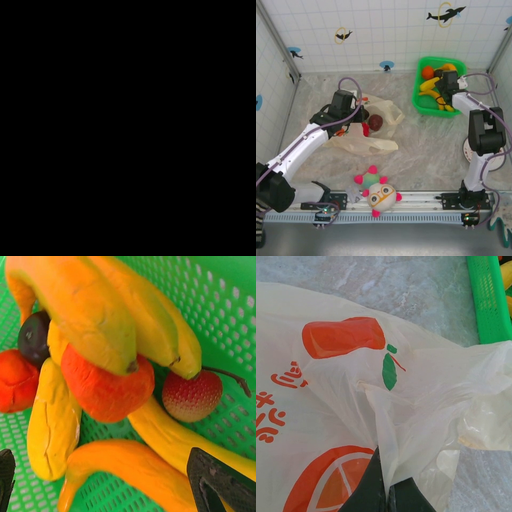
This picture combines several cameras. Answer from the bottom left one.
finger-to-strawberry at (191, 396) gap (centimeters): 7.6
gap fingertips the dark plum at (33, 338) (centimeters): 15.6
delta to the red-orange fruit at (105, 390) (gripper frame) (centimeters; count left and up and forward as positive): -0.2, 2.1, 2.9
